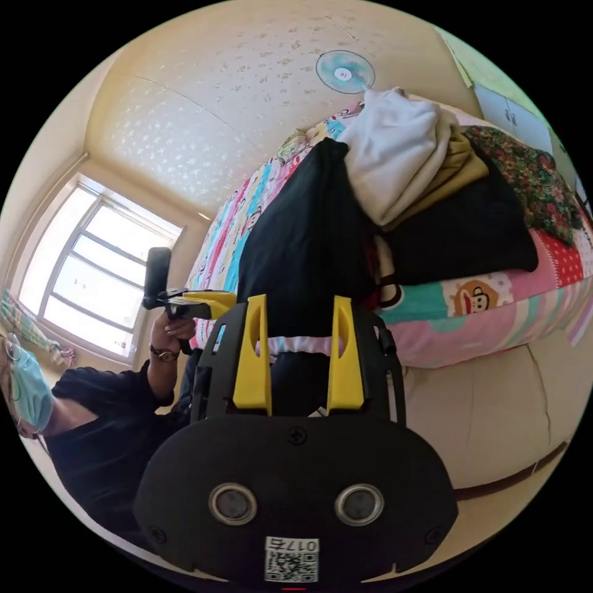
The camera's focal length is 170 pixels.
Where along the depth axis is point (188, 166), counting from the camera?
Roughly 118.7 centimeters

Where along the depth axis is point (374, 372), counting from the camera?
Roughly 6.9 centimeters

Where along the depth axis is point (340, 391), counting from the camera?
Roughly 6.3 centimeters

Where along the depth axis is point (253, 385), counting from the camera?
Roughly 6.5 centimeters

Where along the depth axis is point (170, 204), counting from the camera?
Roughly 154.9 centimeters

